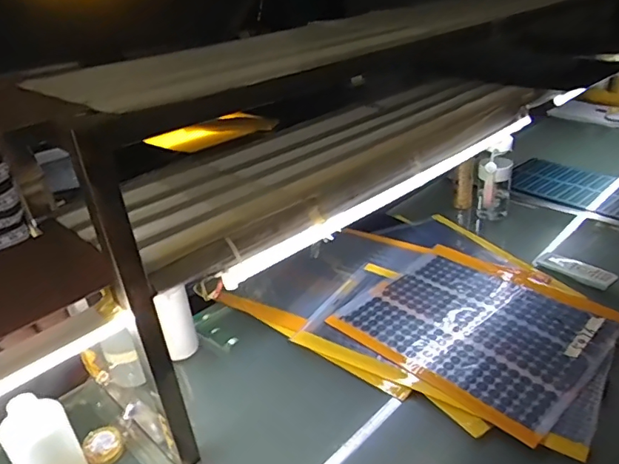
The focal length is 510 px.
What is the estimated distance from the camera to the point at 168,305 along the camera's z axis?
34.75 inches

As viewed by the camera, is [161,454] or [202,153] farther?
[202,153]

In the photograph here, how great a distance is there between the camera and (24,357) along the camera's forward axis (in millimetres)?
570

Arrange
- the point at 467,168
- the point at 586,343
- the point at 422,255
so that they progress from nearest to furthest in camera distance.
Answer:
the point at 586,343 < the point at 422,255 < the point at 467,168

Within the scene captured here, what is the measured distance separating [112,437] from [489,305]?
0.705 meters

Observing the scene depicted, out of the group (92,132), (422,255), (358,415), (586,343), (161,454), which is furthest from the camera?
(422,255)

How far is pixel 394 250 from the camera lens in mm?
1223

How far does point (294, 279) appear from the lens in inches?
45.82

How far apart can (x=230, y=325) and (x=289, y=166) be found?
1.130 feet

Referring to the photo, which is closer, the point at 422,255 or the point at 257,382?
the point at 257,382

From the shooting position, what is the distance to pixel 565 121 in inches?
79.50

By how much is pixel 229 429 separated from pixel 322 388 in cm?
20.0

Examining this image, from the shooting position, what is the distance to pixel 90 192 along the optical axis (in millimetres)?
540

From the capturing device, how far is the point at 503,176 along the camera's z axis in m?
1.286

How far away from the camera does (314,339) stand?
971 mm

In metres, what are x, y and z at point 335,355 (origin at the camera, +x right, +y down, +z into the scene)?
(0.048, 0.226, 0.933)

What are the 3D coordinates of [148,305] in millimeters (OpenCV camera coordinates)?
(-188, 86, 612)

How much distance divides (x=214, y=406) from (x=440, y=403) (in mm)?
463

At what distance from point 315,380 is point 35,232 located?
0.581 metres

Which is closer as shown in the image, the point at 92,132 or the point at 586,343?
the point at 92,132

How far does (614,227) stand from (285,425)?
0.954 m

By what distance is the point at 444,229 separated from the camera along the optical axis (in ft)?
4.326

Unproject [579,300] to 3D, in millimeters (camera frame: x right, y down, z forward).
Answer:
(536, 135, 990)
